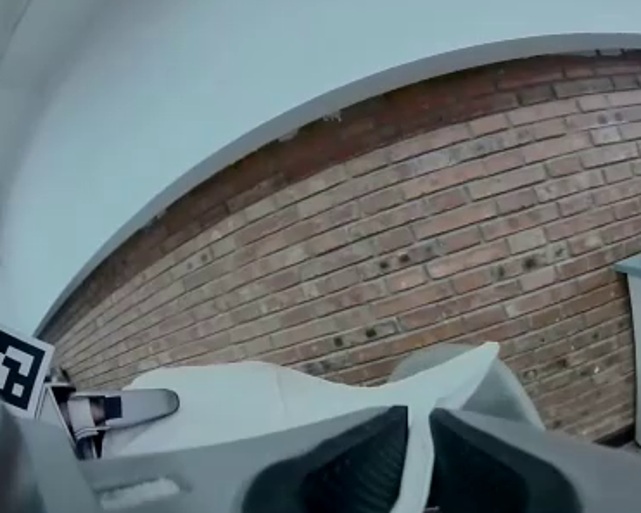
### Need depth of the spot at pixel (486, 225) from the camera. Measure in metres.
0.609 metres

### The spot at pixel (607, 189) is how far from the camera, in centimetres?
45.0 centimetres

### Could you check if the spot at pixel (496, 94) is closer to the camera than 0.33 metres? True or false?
false

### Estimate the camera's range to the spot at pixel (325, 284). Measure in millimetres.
800 millimetres

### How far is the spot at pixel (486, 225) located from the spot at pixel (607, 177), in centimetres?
42.9 centimetres

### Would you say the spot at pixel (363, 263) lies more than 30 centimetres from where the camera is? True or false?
true

